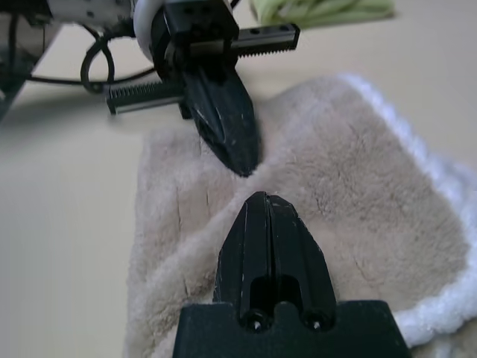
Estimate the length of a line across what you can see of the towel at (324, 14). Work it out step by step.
Actual size: about 17.1 cm
Endpoints: (254, 14), (392, 14)
Size in the image = 392 - 254 = 138 px
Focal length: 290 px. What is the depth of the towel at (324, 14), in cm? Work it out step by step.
Depth = focal length * actual size / size in the image = 290 * 17.1 / 138 = 35.9 cm
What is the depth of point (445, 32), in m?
0.31
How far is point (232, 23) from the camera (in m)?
0.17
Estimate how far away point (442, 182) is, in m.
0.13
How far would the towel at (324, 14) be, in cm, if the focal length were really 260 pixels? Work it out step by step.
Depth = focal length * actual size / size in the image = 260 * 17.1 / 138 = 32.2 cm
